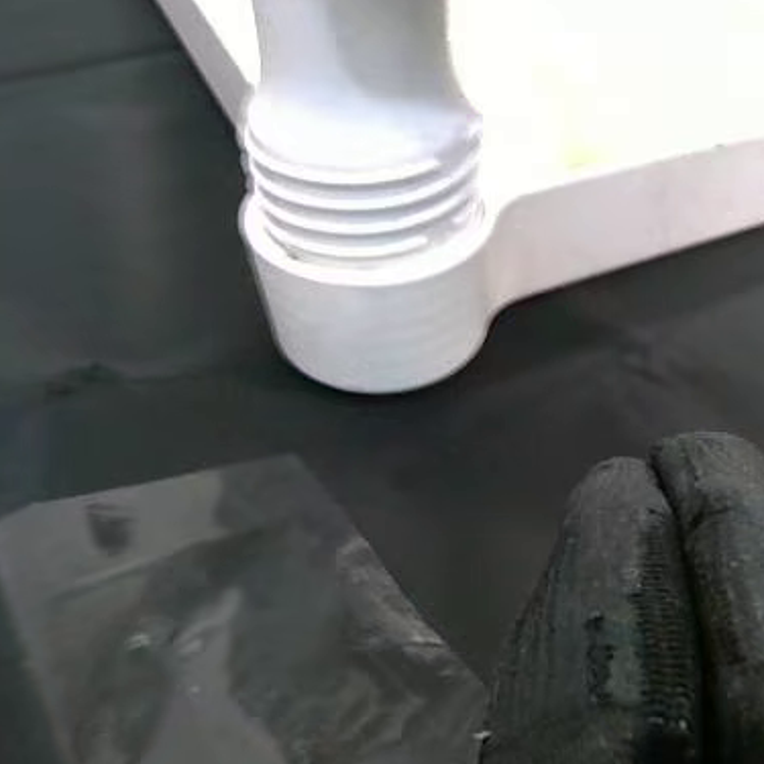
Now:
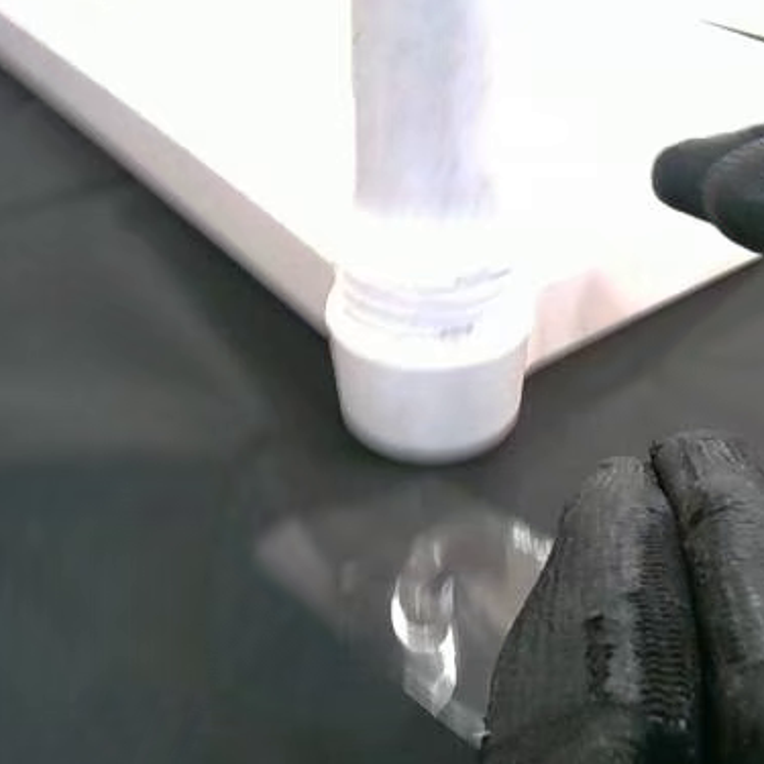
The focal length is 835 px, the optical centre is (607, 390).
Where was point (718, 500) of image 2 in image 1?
on the gripper
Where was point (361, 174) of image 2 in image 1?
moved
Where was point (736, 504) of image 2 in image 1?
on the gripper
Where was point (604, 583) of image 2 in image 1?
on the gripper
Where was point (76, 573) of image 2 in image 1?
out of view
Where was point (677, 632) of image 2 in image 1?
on the gripper
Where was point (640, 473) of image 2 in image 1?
on the gripper
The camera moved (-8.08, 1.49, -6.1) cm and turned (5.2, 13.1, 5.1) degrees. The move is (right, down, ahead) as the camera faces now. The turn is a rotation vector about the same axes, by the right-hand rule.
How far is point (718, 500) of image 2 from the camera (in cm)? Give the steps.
Match in image 1: it moves with the camera, so can't triangulate
Estimated depth ≈ 7.7 cm
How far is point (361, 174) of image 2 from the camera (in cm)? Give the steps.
Match in image 1: it moved, so can't triangulate
Estimated depth ≈ 20.0 cm
